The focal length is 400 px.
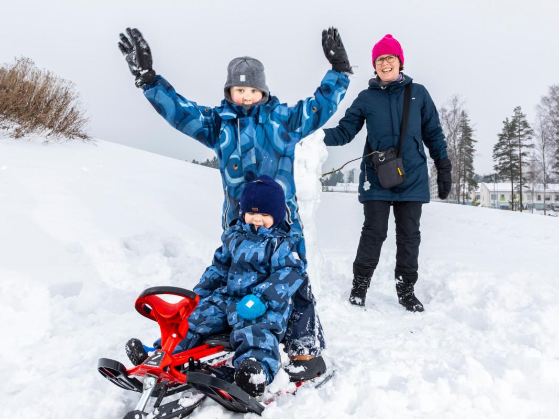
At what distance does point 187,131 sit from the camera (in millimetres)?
2641

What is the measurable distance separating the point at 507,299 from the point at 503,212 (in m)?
10.1

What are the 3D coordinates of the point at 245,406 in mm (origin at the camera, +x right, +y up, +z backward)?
(-149, -860, -1763)

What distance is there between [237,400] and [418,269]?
3343 mm

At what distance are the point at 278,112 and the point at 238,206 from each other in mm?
679

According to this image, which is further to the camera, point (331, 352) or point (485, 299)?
point (485, 299)

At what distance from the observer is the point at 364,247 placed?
3.65m

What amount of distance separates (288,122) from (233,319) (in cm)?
130

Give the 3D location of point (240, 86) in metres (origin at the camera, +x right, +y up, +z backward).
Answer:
(-0.25, 0.79, -2.57)

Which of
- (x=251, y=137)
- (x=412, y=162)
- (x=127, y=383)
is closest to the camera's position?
(x=127, y=383)

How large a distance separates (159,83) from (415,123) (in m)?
2.21

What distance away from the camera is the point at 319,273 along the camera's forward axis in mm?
4335

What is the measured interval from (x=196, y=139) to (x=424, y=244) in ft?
14.7

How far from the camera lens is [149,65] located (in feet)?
7.99

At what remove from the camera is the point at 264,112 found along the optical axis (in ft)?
8.71

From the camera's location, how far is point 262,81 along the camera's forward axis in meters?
2.66

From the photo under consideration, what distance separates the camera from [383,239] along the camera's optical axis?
3.63m

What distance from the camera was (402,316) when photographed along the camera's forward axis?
11.1 ft

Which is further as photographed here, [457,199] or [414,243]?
[457,199]

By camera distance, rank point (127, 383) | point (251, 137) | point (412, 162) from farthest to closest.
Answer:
point (412, 162), point (251, 137), point (127, 383)

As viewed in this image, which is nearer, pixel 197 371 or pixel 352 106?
pixel 197 371

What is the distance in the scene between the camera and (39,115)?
810 cm

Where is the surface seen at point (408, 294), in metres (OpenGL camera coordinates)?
(1.14, -0.75, -3.56)
